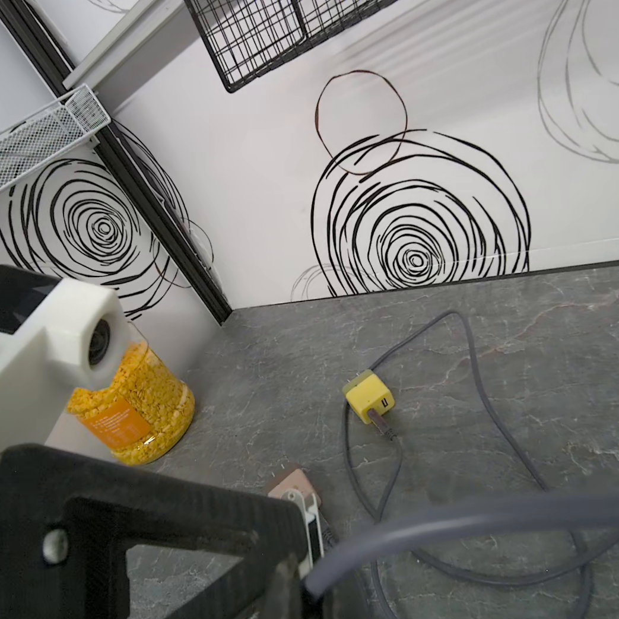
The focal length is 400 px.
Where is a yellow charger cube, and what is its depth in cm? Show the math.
Position in the image: (368, 394)
Opposite edges: (355, 378), (381, 413)
Span in pixels = sqrt((381 - 355)^2 + (413 - 378)^2) = 44 px
Real span: about 4.7 cm
Distance = focal length * real span / span in pixels = 400 * 4.7 / 44 = 42.7 cm
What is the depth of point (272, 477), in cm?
44.4
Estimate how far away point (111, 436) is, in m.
0.53
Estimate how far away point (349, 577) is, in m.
0.08
